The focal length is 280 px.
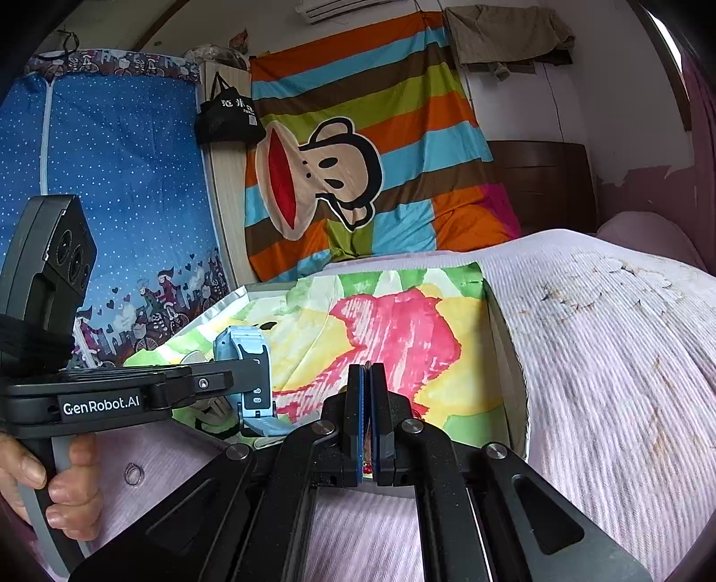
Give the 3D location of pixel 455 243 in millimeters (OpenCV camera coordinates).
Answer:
(378, -232, 1026)

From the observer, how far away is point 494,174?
115.7cm

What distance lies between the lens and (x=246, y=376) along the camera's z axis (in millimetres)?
140

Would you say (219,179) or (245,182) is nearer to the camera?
(219,179)

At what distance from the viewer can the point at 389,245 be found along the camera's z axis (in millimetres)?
1125

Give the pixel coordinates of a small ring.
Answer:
(134, 473)

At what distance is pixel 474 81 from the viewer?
1093 mm

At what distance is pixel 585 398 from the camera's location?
13.1 centimetres

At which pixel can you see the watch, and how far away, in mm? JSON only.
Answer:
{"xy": [242, 353], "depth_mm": 155}

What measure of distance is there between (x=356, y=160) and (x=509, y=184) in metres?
0.82

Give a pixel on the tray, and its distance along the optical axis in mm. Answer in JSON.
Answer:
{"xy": [505, 345], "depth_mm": 194}

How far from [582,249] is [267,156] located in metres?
1.44

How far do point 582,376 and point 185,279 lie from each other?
1.12m

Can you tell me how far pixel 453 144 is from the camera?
113.3cm

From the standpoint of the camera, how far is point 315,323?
0.32 metres

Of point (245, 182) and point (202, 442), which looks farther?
point (245, 182)

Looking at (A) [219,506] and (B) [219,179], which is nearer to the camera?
(A) [219,506]

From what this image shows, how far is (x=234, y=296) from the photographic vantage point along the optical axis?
1.251 feet

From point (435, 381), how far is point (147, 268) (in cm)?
96.6

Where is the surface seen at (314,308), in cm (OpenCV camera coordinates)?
(-5.6, 0.8, 34.4)

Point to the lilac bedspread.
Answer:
(604, 357)
